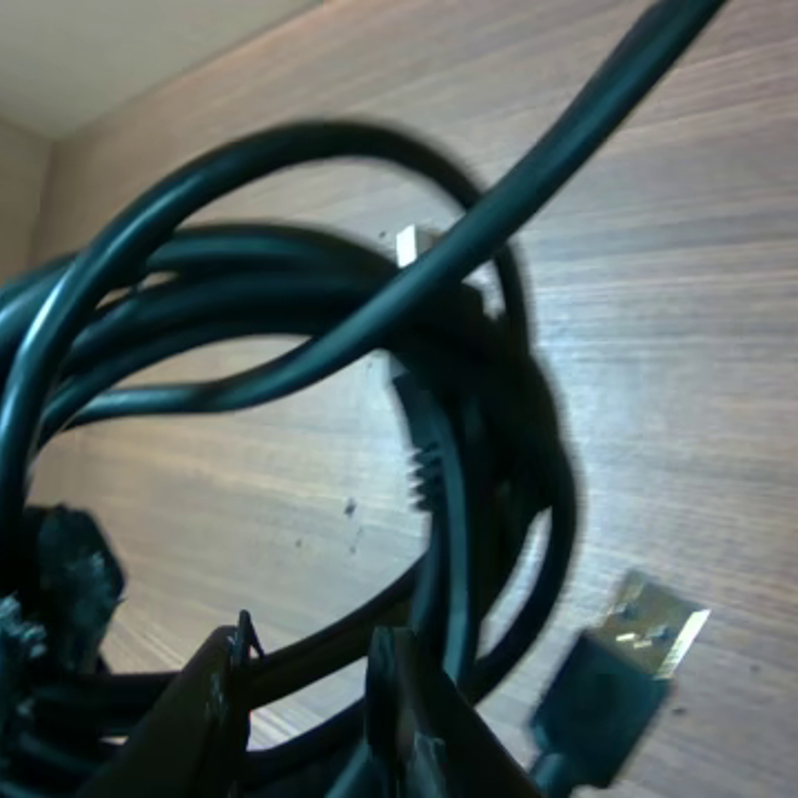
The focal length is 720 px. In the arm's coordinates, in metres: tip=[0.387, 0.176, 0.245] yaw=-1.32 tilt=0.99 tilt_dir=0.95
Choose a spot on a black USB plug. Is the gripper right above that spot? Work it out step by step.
Black USB plug: at (597, 710)
Spot straight below the gripper: (787, 621)
Offset right in the picture: about 0.020 m (measured parallel to the ground, though from here the point appears left of the landing spot)
Offset up in the picture: about -0.008 m
Picture right, in the arm's axes = (cos(yaw), sin(yaw)) = (cos(-1.32), sin(-1.32)) = (0.248, -0.969)
Picture up, in the arm's axes = (-sin(yaw), cos(yaw)) = (0.969, 0.248)
Move = offset right * picture right + offset up * picture up = 0.020 * (0.248, -0.969) + (-0.008) * (0.969, 0.248) = (-0.003, -0.021) m
Goal = tip + move = (0.387, 0.176) + (-0.003, -0.021) = (0.384, 0.155) m
Length of the move = sqrt((-0.003)^2 + (-0.021)^2) = 0.021 m
Lined up (within 0.02 m)? 0.021 >= 0.02, so no
